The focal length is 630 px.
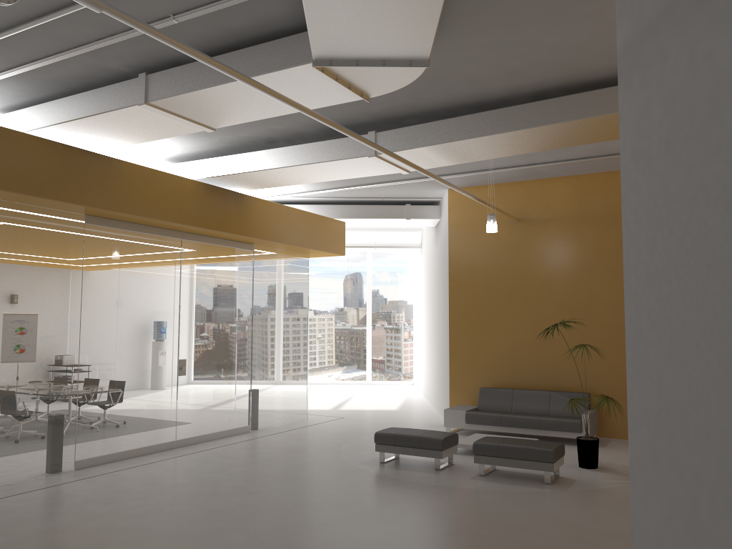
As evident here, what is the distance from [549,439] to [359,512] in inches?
202

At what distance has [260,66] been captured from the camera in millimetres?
5757

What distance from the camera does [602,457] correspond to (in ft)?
29.4

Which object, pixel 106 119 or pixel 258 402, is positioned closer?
pixel 106 119

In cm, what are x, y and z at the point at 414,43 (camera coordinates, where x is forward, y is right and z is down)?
(510, 39, -186)

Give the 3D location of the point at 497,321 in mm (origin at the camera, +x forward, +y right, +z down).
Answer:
(11629, 2406, 859)

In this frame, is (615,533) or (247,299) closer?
(615,533)

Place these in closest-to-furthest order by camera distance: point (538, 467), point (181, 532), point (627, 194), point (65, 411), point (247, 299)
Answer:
point (627, 194), point (181, 532), point (538, 467), point (65, 411), point (247, 299)

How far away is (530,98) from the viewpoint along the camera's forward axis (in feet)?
24.3

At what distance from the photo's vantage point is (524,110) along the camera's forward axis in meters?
7.16

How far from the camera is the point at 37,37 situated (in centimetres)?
589

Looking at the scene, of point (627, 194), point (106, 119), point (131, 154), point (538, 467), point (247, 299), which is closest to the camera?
point (627, 194)

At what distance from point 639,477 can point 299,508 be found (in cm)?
366

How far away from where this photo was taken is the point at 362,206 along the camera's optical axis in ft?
44.1

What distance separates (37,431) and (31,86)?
4.04 metres

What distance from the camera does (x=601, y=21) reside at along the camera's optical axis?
5531 mm

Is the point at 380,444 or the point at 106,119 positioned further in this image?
the point at 380,444

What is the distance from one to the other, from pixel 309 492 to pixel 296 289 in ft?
19.0

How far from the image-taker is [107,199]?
804 cm

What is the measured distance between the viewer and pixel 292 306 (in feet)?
40.0

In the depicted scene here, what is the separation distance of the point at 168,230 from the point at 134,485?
385 centimetres

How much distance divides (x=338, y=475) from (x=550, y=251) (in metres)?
5.75

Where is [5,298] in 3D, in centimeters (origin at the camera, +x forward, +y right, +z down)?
(735, -418, 28)
